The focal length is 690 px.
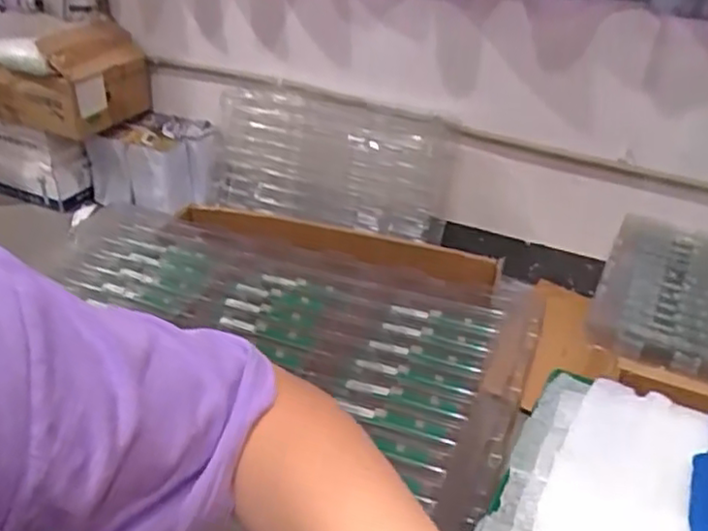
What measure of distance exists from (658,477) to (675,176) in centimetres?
131.7

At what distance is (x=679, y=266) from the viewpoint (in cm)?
146.5

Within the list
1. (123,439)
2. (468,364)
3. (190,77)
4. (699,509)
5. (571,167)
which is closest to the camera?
(123,439)

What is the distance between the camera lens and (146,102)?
79.07 inches

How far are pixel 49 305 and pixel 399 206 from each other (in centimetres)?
142.0

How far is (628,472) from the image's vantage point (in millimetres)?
363

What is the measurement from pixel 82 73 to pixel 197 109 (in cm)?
30.7

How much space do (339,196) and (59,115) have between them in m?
0.796

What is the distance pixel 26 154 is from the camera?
1987mm

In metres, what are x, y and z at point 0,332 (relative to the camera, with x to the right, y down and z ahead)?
(-0.124, 0.024, 0.244)

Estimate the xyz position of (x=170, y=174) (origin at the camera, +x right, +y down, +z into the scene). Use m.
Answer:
(-0.503, -0.249, 1.905)

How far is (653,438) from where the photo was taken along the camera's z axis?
0.379 metres

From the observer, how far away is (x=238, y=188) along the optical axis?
6.019ft

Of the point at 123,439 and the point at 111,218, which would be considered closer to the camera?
the point at 123,439

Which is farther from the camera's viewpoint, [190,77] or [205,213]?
[190,77]

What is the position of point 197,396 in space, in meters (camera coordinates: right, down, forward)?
(-0.072, 0.060, 0.318)

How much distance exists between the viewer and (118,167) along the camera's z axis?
1.952 meters

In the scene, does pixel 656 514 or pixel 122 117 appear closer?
pixel 656 514

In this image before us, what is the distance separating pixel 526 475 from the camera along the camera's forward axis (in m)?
0.373

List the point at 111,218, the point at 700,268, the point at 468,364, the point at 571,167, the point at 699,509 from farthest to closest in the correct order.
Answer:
the point at 571,167, the point at 700,268, the point at 111,218, the point at 468,364, the point at 699,509

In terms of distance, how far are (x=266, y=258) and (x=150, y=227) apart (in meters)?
0.191

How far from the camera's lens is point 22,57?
1751 mm

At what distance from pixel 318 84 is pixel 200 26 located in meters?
0.356
